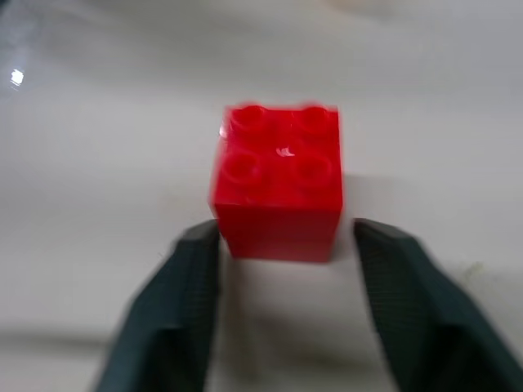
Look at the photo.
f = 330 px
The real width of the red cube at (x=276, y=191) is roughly 3.2 cm.
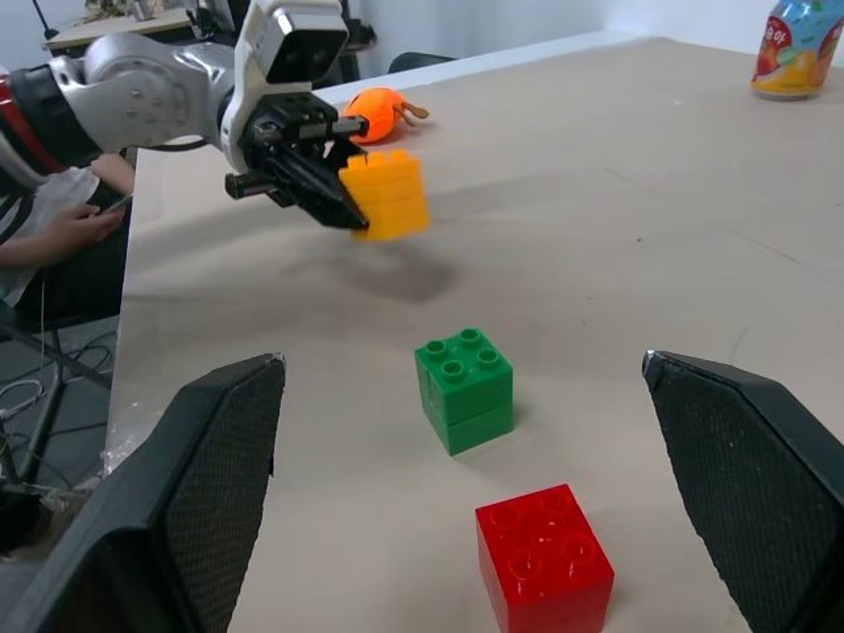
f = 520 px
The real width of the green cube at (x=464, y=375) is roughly 3.8 cm.
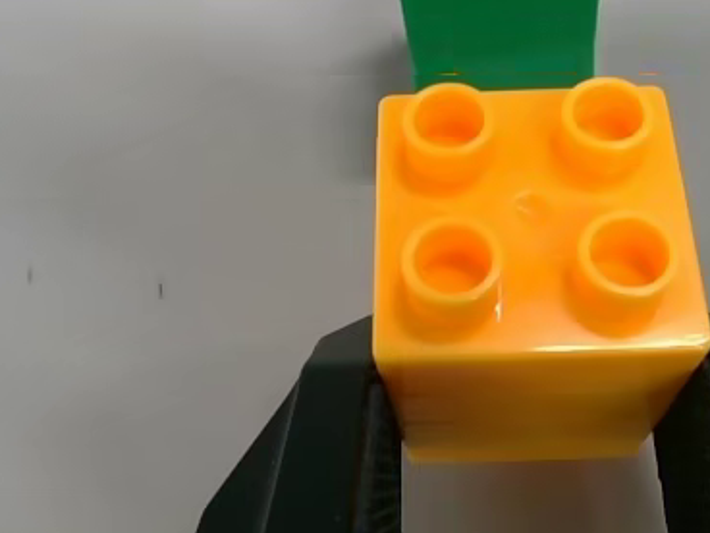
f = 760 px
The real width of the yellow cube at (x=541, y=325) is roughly 3.3 cm.
